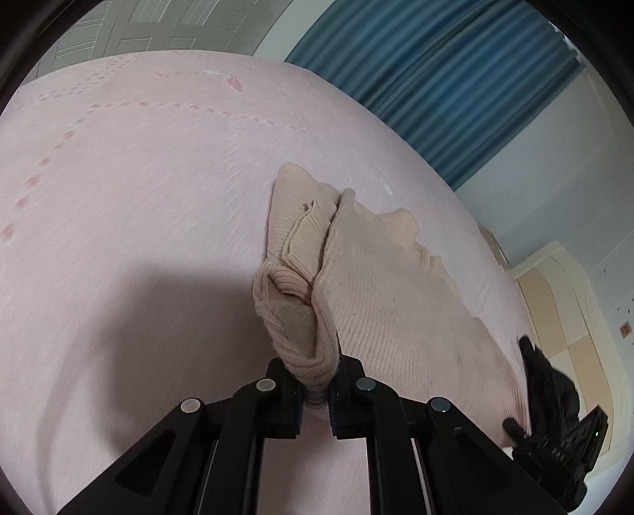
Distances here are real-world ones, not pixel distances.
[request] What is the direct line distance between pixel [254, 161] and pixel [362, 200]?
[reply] About 0.163 metres.
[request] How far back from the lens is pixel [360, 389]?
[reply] About 0.071 metres.
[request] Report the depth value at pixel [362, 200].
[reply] About 0.330 metres.
